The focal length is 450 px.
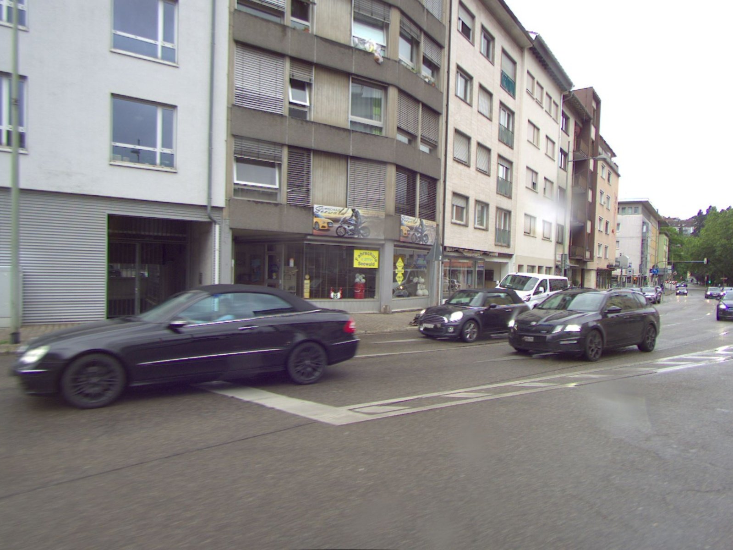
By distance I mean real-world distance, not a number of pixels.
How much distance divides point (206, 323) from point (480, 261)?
2158 cm

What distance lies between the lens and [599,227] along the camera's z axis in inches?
2061

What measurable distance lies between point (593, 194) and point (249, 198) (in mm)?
44583

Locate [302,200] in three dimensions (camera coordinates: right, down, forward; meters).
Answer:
(-2.32, -2.57, 16.12)

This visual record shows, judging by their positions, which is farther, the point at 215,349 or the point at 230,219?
the point at 230,219

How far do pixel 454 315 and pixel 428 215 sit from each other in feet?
30.1

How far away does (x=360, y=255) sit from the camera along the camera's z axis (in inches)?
680

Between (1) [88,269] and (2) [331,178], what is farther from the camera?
(2) [331,178]

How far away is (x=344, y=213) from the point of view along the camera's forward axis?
645 inches

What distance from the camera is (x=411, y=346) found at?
33.9ft

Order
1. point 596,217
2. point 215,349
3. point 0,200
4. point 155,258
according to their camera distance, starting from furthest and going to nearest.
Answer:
point 596,217 > point 155,258 > point 0,200 > point 215,349

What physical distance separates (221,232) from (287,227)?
2229mm

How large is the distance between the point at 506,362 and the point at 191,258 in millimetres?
12244

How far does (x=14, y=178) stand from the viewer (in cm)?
914

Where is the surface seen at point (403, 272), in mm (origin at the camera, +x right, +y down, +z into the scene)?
(1789, -112, 22069)

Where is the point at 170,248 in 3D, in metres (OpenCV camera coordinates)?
(-8.84, -1.16, 19.97)

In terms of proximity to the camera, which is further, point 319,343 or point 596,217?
point 596,217

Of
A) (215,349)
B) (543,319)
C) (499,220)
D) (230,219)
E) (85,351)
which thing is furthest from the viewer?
(499,220)

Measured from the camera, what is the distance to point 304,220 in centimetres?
1557

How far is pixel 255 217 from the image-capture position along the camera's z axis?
575 inches

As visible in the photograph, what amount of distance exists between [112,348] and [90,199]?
353 inches

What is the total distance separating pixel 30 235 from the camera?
37.8 feet

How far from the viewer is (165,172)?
518 inches
